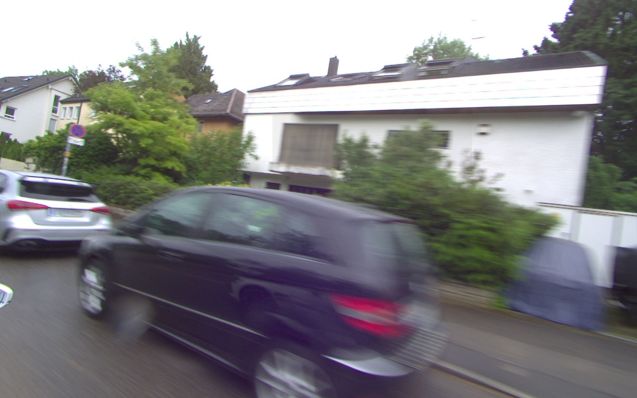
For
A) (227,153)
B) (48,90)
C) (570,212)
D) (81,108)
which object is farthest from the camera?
(48,90)

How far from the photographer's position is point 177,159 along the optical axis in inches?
628

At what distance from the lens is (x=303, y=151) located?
1521cm

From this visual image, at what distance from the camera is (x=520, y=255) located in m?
6.29

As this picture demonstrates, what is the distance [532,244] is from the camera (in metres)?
6.53

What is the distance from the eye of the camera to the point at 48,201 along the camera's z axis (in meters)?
5.59

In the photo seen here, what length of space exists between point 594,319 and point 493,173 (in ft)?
21.8

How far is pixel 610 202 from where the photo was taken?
16064 mm

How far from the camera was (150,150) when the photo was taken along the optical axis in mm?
14149

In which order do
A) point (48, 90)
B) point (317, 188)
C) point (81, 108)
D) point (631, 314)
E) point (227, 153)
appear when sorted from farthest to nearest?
point (48, 90) > point (81, 108) > point (317, 188) > point (227, 153) > point (631, 314)

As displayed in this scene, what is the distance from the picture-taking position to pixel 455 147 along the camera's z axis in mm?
11703

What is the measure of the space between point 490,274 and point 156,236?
17.9 feet

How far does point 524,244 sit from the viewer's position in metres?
5.85

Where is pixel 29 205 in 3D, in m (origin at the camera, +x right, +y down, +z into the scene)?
(-4.76, -0.04, 5.37)

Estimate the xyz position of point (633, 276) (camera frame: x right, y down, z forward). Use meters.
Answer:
(5.13, 1.07, 5.36)

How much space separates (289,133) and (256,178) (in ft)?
9.70

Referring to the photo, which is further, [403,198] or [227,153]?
[227,153]

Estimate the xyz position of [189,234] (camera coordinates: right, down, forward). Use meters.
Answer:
(-1.13, 0.22, 2.85)

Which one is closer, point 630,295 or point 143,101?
point 630,295

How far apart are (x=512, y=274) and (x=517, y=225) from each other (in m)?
0.86

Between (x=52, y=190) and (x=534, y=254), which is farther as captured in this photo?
(x=534, y=254)

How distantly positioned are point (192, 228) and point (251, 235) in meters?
1.61

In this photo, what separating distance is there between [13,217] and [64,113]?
34238 mm
